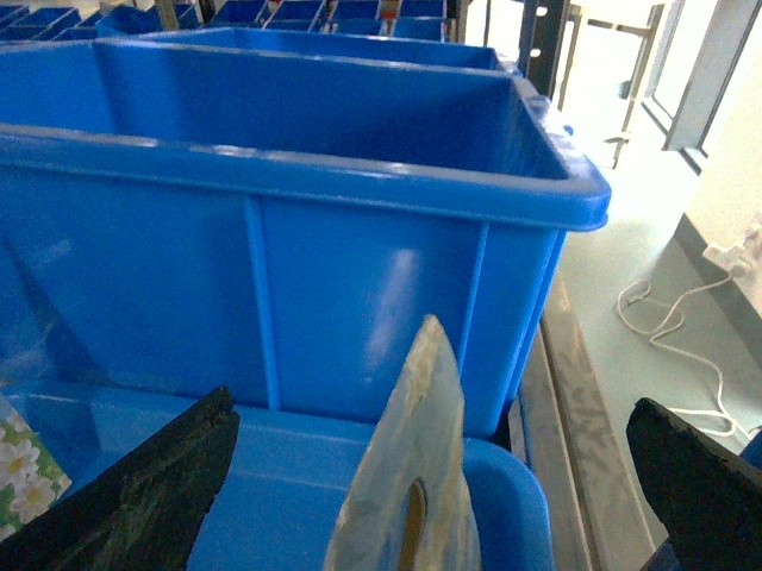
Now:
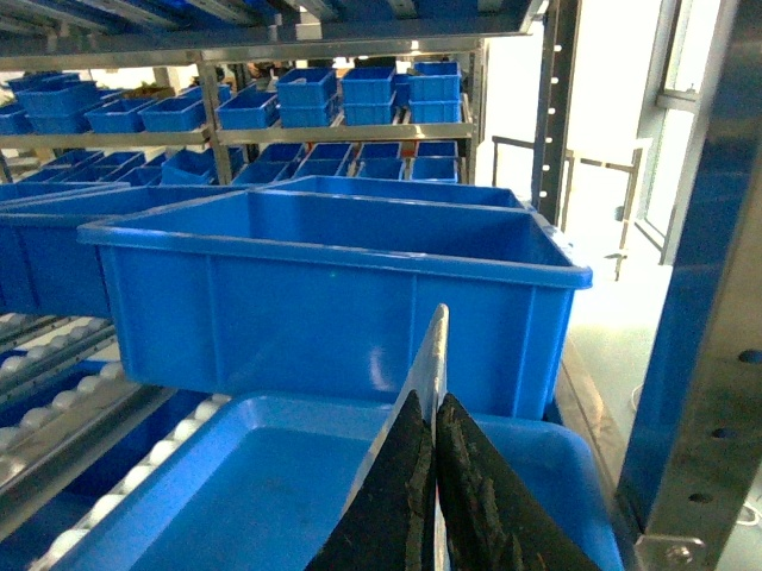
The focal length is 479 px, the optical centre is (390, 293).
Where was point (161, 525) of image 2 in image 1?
out of view
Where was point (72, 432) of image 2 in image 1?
out of view
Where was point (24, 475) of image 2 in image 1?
out of view
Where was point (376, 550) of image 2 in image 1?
on the gripper
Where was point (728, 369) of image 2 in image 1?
out of view
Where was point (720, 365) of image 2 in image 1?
out of view
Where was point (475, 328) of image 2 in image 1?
[344, 292]
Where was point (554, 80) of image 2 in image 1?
out of view
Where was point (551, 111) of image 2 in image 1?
out of view
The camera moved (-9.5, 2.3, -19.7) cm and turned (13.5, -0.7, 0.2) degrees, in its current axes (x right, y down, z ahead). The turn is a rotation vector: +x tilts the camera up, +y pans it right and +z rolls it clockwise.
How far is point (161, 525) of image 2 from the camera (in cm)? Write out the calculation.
Match in image 1: out of view, so can't triangulate
Depth by eye ≈ 34.3 cm
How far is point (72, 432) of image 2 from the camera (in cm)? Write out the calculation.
Match in image 1: out of view, so can't triangulate
Depth by eye ≈ 46.7 cm
